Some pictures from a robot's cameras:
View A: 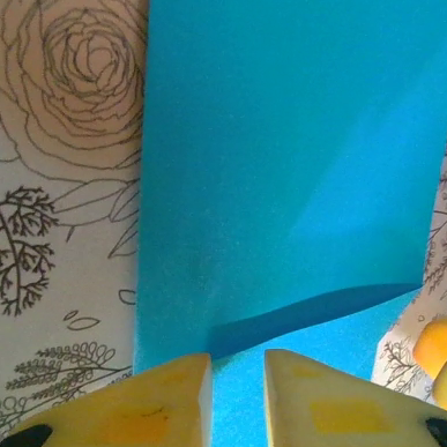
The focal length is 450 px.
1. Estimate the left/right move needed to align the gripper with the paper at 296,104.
Roughly 0.013 metres to the right for the paper at 296,104.
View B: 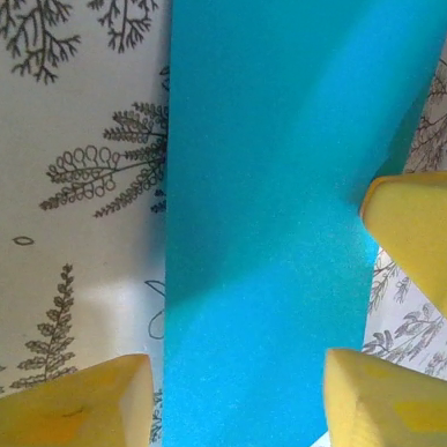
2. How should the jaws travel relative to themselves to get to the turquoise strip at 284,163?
0.012 metres to the right, 0.033 metres up and 0.036 metres forward, gripper frame.
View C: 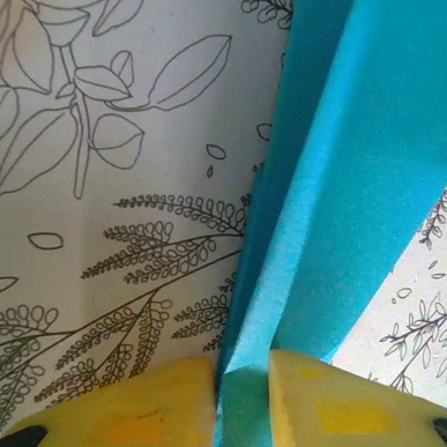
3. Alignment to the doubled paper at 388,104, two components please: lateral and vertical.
Move 0.031 metres to the right and 0.051 metres up.
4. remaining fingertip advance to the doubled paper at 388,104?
Approximately 0.023 metres.
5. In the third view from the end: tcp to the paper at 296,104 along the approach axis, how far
About 0.034 metres.
